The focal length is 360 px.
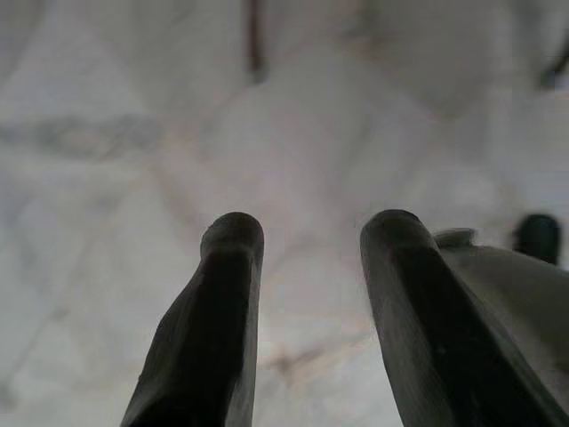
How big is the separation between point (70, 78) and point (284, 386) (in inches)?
30.52

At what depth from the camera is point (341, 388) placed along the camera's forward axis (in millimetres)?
612

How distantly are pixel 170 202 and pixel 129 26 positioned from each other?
17.13 inches

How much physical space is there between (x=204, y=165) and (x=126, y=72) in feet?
1.019

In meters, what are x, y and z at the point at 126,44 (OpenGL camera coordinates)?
(-0.347, 0.363, -0.777)

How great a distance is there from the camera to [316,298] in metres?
0.603

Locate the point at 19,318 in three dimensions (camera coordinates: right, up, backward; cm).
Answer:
(-57.9, -23.0, -77.6)

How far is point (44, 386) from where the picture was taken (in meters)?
0.771

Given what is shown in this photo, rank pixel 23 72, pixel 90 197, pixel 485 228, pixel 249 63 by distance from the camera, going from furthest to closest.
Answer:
1. pixel 23 72
2. pixel 90 197
3. pixel 249 63
4. pixel 485 228

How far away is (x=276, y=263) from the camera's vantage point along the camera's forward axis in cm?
60.9

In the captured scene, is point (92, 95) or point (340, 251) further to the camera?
point (92, 95)

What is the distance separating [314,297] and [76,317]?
50.8cm

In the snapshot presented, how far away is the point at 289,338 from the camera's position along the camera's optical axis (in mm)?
617

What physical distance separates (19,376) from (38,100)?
1.981 feet

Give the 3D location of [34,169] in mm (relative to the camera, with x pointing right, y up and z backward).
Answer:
(-549, 92, -780)

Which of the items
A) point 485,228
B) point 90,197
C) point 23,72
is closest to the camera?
point 485,228

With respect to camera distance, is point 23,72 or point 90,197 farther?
point 23,72

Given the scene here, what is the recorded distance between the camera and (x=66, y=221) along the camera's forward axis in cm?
75.1

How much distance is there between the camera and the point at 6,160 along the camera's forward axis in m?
0.797

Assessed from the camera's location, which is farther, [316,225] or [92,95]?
[92,95]

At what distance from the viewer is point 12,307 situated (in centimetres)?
77.9

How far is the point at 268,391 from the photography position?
24.98 inches

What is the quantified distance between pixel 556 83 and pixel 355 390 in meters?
0.573
